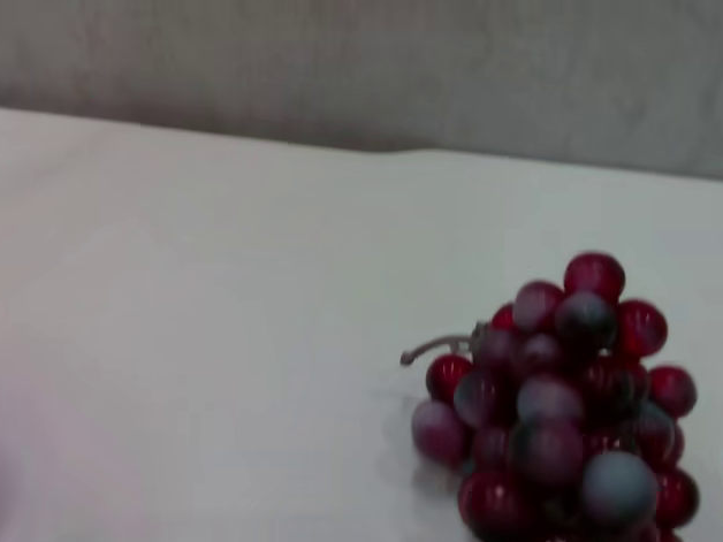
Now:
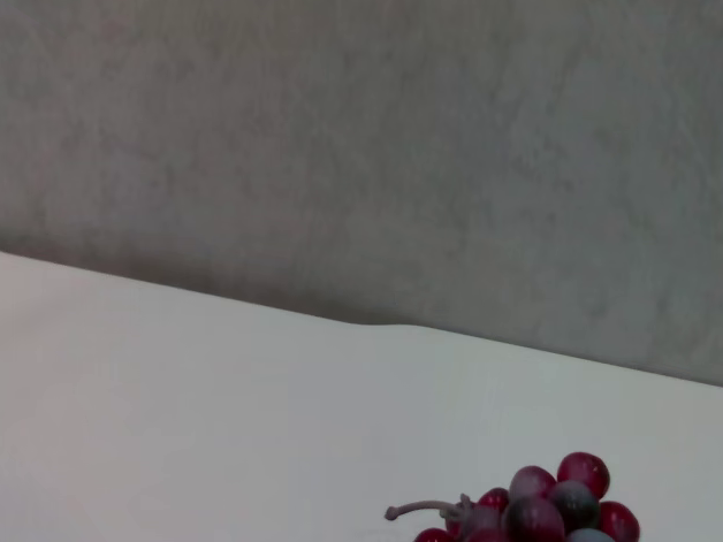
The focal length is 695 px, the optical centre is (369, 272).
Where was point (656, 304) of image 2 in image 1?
[697, 100]
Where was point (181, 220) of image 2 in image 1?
[174, 54]
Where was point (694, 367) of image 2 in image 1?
out of view
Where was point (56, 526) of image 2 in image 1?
[82, 366]
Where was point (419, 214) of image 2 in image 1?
[432, 22]
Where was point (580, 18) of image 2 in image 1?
out of view
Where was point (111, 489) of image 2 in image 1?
[133, 328]
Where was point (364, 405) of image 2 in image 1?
[386, 233]
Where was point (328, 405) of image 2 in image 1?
[349, 235]
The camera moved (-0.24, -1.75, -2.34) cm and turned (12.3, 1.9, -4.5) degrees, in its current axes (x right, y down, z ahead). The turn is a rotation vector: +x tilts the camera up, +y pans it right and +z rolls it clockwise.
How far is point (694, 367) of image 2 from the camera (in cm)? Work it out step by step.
Match in image 1: out of view, so can't triangulate
Depth ≈ 52.7 cm
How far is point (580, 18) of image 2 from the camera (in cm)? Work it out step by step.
Match in image 1: out of view, so can't triangulate
Depth ≈ 47.4 cm
